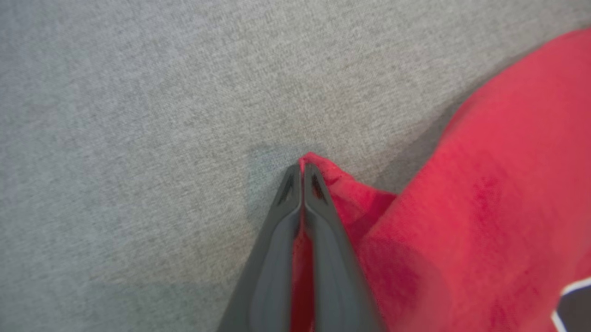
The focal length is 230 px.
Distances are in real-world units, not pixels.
distance from the point at [89, 299] to the point at [157, 213] is roughly 5.1 cm
The point at [214, 119] has a depth from the camera of 8.9 cm.
The direct distance between the point at [214, 119] and the point at [195, 285] works out to 6.8 cm.
The distance between the lens and the point at [157, 213] is 9.0 cm.
The point at [368, 31] appears at a camera distance of 8.8 cm.
The camera depth at the point at [89, 299] is 9.1 cm.
